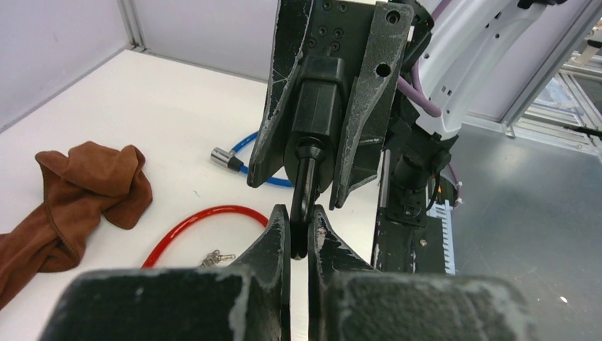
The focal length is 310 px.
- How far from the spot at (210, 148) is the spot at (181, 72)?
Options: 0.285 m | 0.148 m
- 0.285 m
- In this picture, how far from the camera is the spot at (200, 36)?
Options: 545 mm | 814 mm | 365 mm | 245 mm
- 814 mm
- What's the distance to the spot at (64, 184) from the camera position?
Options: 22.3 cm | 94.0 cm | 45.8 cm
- 45.8 cm
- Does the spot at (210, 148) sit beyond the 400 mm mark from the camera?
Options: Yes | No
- Yes
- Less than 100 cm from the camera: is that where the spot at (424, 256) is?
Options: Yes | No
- Yes
